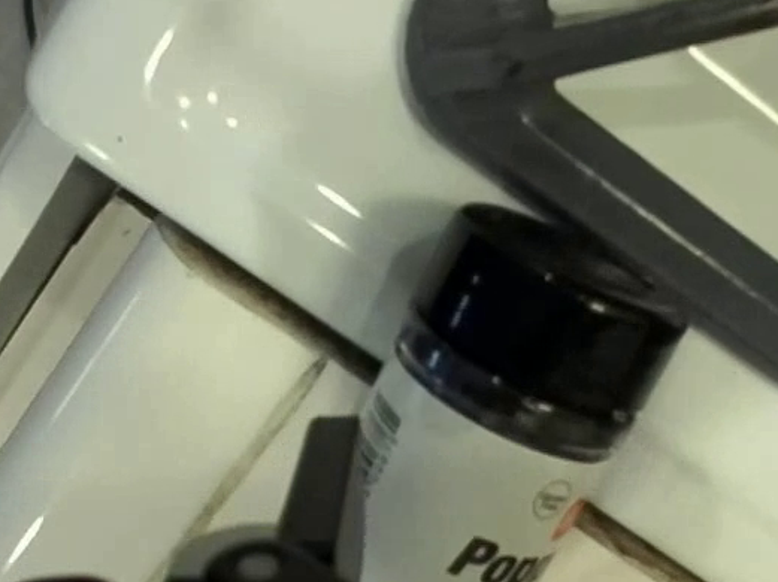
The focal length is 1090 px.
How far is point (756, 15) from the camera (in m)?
0.169
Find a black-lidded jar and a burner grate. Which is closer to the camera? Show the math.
Black-lidded jar: pixel (483, 475), depth ≈ 17.6 cm
Burner grate: pixel (711, 275), depth ≈ 21.0 cm
Depths: 17.6 < 21.0
Closer: black-lidded jar
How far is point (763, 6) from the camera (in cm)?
16.9
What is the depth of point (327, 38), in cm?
19.8
